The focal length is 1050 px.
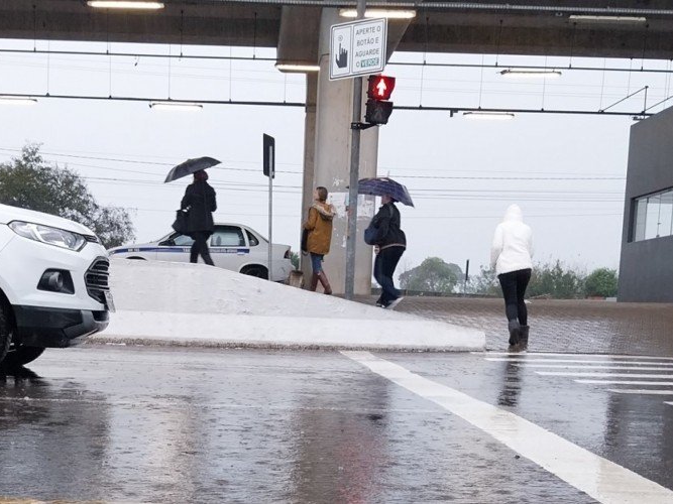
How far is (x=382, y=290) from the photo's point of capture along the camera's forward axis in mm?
16253

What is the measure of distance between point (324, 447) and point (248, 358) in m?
5.02

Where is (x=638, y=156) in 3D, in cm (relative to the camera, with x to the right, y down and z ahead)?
(959, -303, 3335)

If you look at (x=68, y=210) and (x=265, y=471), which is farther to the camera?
(x=68, y=210)

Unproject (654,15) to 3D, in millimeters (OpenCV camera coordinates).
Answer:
(5678, -4227, 18738)

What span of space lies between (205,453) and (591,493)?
1765 millimetres

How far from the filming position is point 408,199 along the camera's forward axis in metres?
17.3

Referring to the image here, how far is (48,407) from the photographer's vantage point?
20.0 ft

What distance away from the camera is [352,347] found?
11.9 m

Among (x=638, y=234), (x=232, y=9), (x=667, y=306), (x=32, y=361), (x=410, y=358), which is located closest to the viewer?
(x=32, y=361)

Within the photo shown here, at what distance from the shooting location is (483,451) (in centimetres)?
519

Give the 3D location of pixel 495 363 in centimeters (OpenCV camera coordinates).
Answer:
(162, 113, 1067)

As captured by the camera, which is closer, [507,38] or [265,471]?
[265,471]

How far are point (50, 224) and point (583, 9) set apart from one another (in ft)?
44.9

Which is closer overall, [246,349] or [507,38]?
[246,349]

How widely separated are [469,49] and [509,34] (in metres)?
1.68

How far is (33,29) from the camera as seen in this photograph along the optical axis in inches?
1180

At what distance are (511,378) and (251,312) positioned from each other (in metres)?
3.77

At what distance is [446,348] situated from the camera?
1217 cm

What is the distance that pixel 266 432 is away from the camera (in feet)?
18.0

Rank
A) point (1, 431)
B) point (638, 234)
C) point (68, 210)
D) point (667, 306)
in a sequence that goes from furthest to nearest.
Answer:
point (68, 210) → point (638, 234) → point (667, 306) → point (1, 431)

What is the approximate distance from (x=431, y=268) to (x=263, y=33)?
47155 millimetres

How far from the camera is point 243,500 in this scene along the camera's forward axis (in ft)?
13.1
